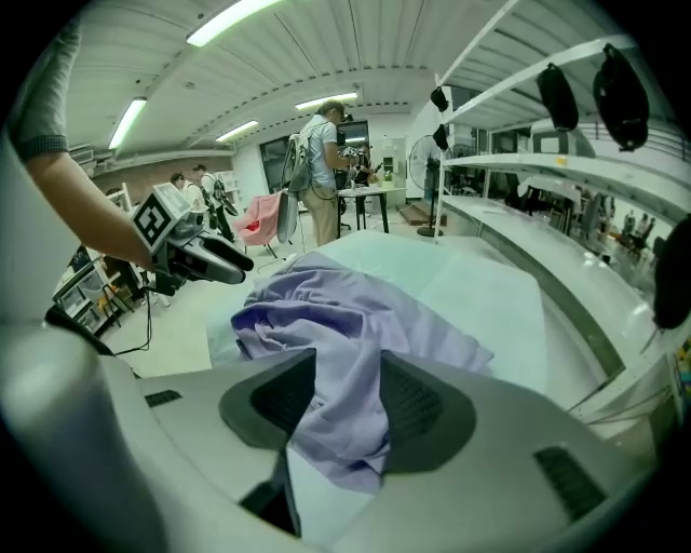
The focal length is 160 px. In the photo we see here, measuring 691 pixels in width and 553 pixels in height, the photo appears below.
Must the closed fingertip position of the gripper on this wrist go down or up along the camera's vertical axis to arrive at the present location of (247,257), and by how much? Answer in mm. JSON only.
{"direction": "up", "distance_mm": 80}

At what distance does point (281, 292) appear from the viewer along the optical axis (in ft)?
0.977

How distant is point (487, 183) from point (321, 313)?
222.7cm

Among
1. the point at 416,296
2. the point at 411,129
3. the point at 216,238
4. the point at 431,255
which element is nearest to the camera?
the point at 216,238

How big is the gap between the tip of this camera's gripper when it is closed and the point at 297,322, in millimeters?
142

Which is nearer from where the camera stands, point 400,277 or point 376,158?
point 400,277

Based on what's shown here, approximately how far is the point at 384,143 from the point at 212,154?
187.86 inches

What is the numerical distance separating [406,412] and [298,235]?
3041 millimetres

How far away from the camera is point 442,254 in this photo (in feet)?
1.427

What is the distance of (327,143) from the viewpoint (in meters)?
1.001

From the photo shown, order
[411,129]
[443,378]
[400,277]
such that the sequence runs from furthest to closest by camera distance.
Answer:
1. [411,129]
2. [400,277]
3. [443,378]

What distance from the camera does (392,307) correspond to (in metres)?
0.254

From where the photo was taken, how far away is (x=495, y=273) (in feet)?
1.066

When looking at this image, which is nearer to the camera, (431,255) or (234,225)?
(431,255)

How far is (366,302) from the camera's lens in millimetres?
259

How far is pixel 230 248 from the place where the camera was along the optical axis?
0.248 m

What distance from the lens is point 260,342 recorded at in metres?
0.220

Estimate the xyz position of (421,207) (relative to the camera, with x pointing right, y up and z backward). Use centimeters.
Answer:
(163.2, 141.6, -324.3)

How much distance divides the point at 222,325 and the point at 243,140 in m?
6.094

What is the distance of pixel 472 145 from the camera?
10.803ft

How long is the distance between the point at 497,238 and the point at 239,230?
3.313 metres

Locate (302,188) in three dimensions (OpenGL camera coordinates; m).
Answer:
(-0.335, 0.647, -1.150)

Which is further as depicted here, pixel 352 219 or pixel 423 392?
pixel 352 219

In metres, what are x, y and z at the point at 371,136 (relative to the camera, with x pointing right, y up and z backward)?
(0.649, 3.499, -3.456)

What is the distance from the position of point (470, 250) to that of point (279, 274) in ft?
5.896

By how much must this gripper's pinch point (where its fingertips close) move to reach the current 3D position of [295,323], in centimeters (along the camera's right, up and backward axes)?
(-6.9, -2.2, -12.4)

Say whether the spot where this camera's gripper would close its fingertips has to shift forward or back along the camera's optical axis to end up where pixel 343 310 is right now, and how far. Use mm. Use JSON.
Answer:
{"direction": "forward", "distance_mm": 127}
